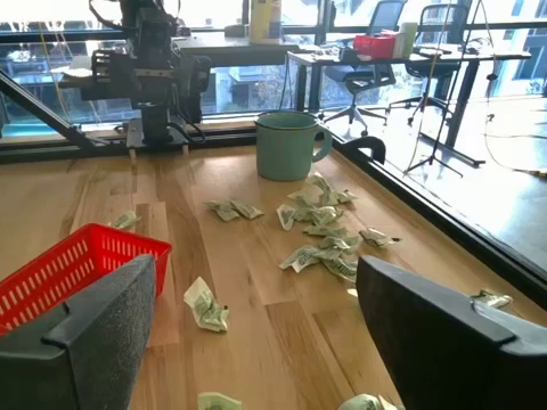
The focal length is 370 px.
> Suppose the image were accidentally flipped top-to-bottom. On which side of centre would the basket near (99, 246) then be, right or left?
left
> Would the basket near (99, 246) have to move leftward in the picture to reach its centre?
no
